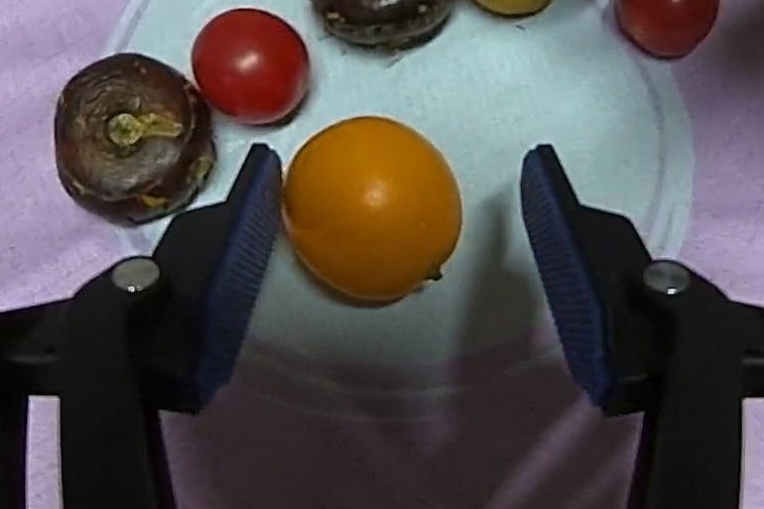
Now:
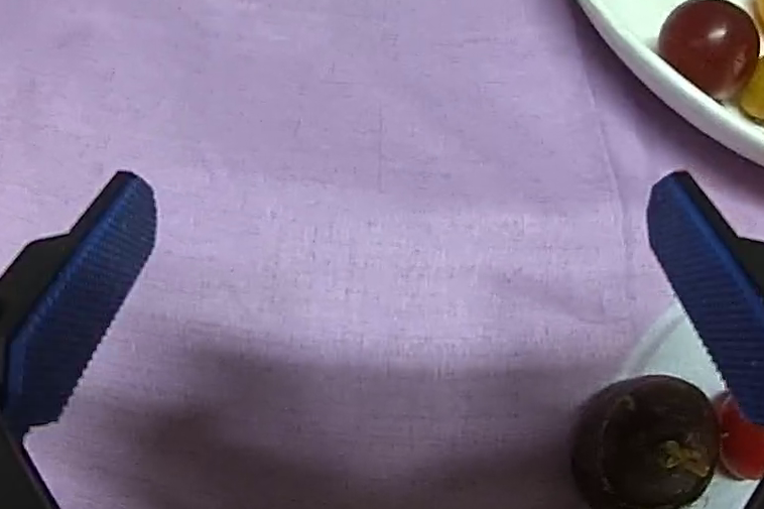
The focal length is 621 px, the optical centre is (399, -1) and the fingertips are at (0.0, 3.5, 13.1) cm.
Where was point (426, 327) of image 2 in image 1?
out of view
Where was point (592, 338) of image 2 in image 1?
[59, 68]
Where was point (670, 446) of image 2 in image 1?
[122, 120]
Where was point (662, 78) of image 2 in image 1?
out of view
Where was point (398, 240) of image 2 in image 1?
out of view
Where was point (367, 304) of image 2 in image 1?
out of view
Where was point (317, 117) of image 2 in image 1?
out of view
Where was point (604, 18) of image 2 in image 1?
out of view
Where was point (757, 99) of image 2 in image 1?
out of view
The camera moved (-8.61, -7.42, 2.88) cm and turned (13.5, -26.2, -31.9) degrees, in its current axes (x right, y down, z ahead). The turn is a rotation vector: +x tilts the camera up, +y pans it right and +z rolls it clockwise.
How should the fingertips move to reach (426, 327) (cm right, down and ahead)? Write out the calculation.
Same point in image 1: out of view, so can't triangulate
Depth by eye ≈ 15.7 cm
Right of the camera ≈ 0.8 cm
Down from the camera ≈ 9.2 cm
From the fingertips = (right, down, depth) − fingertips = (0.8, 9.2, 15.7) − (0.0, 3.5, 13.1) = (0.8, 5.7, 2.6) cm
Between the fingers? no
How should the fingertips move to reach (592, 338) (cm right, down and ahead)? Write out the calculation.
Same point in image 1: (59, 68)
Lens distortion: too large to triangulate
Depth by eye ≈ 15.6 cm
Right of the camera ≈ 5.7 cm
Down from the camera ≈ 9.9 cm
From the fingertips = (right, down, depth) − fingertips = (5.7, 9.9, 15.6) − (0.0, 3.5, 13.1) = (5.7, 6.4, 2.5) cm
Between the fingers? no
